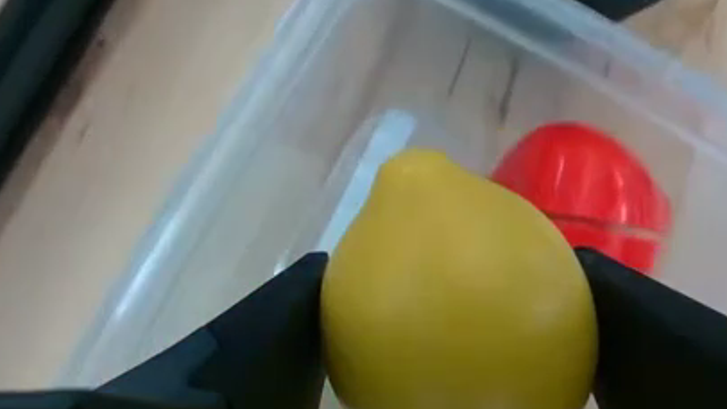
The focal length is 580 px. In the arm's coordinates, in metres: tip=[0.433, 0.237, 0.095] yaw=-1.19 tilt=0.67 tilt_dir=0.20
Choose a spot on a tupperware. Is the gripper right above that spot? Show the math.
Tupperware: pixel (720, 171)
Where the gripper would land: (447, 277)
Offset right in the picture ≈ 0.136 m
Offset up in the picture ≈ 0.058 m
Picture right, in the arm's axes = (cos(yaw), sin(yaw)) = (cos(-1.19), sin(-1.19)) = (0.372, -0.928)
Picture up, in the arm's axes = (-sin(yaw), cos(yaw)) = (0.928, 0.372)
Move = offset right × picture right + offset up × picture up = 0.136 × (0.372, -0.928) + 0.058 × (0.928, 0.372) = (0.104, -0.105) m
New position = tip + move = (0.433, 0.237) + (0.104, -0.105) = (0.537, 0.132) m
Distance to move = √(0.104² + (-0.105)²) = 0.148 m
Lined up (within 0.02 m)? 0.148 ≥ 0.02, so no
